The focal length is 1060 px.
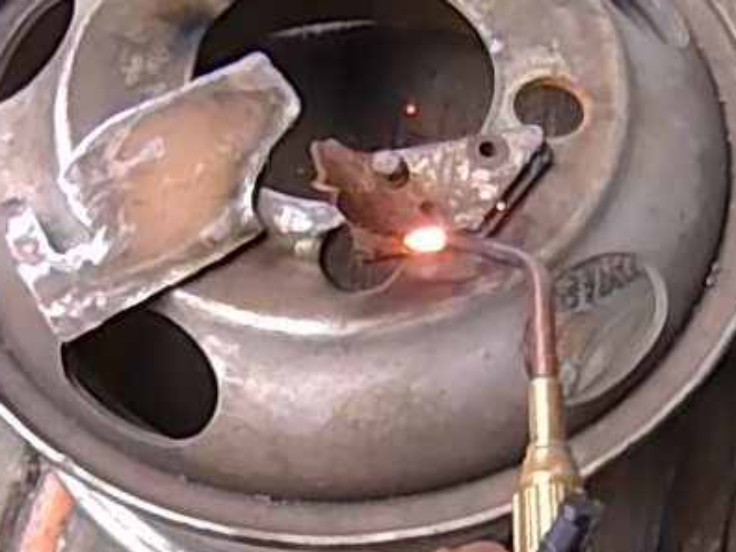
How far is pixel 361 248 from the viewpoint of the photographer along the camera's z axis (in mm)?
466

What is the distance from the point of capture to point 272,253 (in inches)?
18.68

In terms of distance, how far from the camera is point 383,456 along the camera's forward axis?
45.8 cm

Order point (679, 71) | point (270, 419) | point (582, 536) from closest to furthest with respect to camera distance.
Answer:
point (582, 536) < point (270, 419) < point (679, 71)

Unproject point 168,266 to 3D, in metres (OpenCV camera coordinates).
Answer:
(-0.087, -0.005, 0.469)

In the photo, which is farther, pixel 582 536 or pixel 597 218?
pixel 597 218

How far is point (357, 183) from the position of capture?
0.468 metres

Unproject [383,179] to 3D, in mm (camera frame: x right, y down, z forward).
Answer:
(7, -44, 476)

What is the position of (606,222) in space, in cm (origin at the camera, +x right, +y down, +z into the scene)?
(11.0, -2.5, 48.3)

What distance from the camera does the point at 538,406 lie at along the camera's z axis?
383 millimetres

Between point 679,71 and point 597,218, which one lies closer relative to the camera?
point 597,218

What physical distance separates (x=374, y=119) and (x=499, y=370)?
347mm

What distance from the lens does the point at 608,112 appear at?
1.665 ft

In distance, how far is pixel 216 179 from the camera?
48.9cm

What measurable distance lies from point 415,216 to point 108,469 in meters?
0.172

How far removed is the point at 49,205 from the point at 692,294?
0.305m

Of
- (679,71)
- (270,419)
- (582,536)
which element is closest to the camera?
(582,536)

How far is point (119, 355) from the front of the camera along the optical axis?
27.33 inches

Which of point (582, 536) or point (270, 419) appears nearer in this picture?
point (582, 536)

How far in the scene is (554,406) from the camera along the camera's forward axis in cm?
38.3

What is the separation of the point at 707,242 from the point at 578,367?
12.6cm

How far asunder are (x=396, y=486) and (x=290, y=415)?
2.15 inches

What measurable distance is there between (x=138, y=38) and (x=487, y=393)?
253mm
